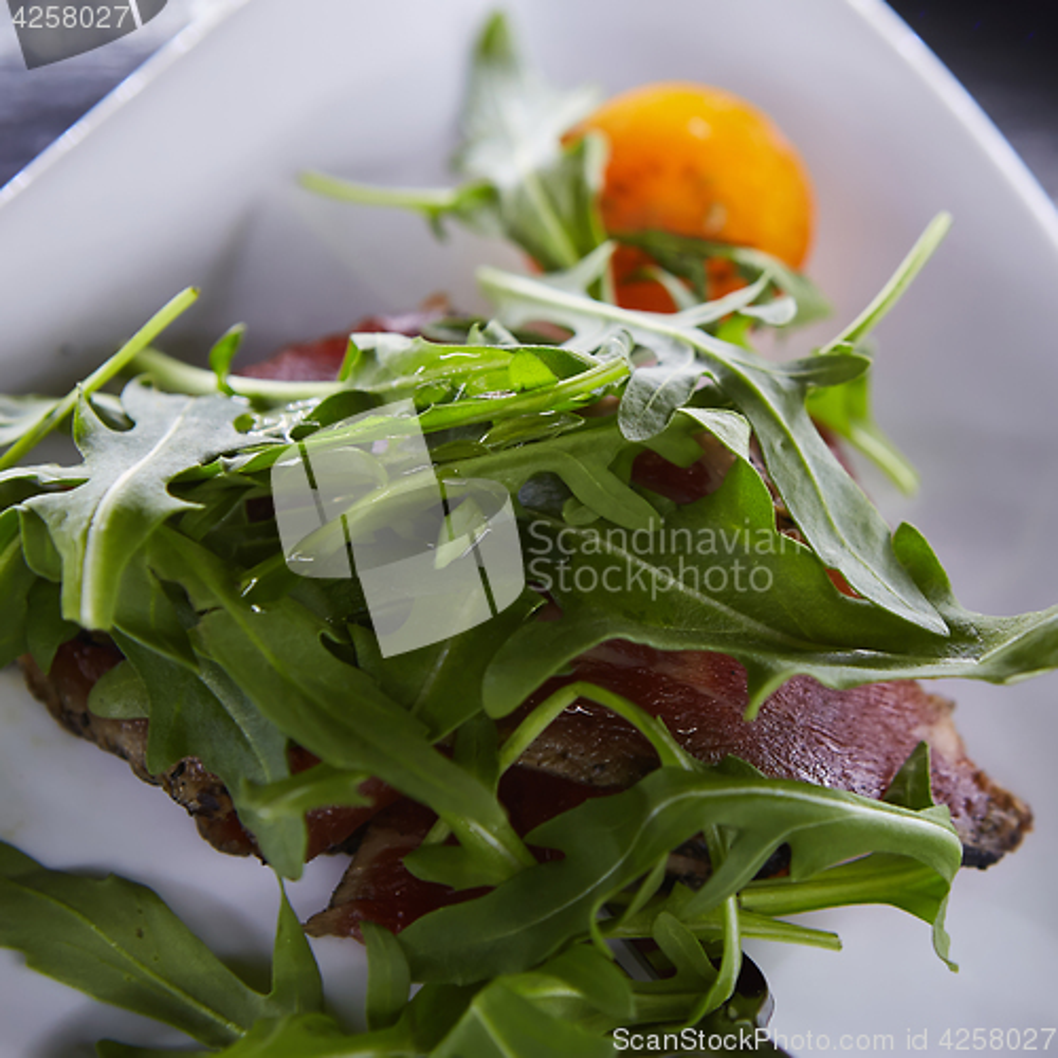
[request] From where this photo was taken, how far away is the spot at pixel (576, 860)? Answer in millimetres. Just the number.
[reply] 168
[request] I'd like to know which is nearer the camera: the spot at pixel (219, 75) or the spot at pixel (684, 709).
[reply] spot at pixel (684, 709)
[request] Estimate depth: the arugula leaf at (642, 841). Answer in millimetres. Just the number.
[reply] 166
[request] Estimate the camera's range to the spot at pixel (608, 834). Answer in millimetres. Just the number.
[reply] 168
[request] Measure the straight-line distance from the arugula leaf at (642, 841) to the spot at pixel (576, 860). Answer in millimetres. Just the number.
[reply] 8
